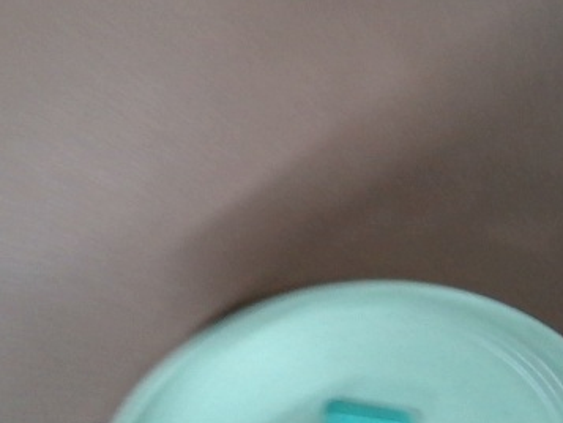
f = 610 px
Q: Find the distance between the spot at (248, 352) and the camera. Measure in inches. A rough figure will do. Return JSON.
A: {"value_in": 9}
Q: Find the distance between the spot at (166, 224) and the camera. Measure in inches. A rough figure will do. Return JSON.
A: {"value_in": 9}
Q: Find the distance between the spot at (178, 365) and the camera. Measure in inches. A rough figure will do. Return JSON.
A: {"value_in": 8}
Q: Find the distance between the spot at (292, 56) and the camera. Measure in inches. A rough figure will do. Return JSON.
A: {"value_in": 8}
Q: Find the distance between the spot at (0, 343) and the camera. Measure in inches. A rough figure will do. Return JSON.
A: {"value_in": 9}
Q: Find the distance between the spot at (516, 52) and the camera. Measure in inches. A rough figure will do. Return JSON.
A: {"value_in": 8}
